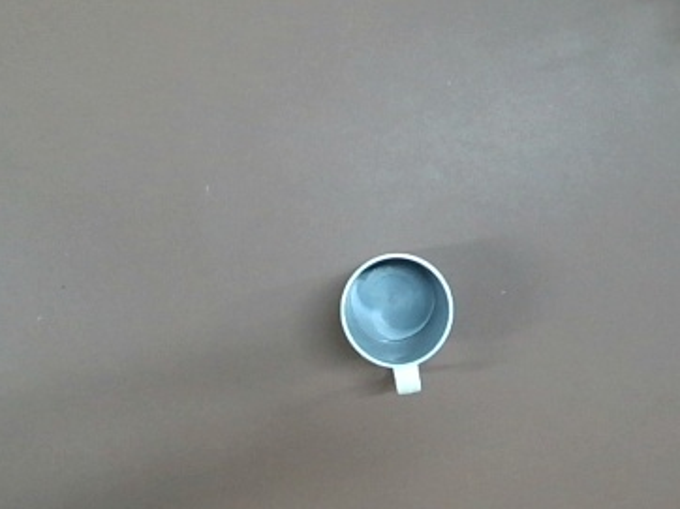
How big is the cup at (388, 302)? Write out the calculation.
True size ≈ 9.5 cm
Edges: (356, 270), (436, 350)
Size in pixels = √((436 − 356)² + (350 − 270)²) = 113 px
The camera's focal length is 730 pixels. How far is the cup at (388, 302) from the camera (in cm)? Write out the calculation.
Depth = focal length × true size / size in pixels = 730 × 9.5 / 113 = 61.4 cm
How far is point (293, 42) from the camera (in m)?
0.598
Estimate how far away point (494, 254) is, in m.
0.614
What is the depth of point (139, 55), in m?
0.601
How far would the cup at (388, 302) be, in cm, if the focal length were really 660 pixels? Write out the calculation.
Depth = focal length × true size / size in pixels = 660 × 9.5 / 113 = 55.5 cm
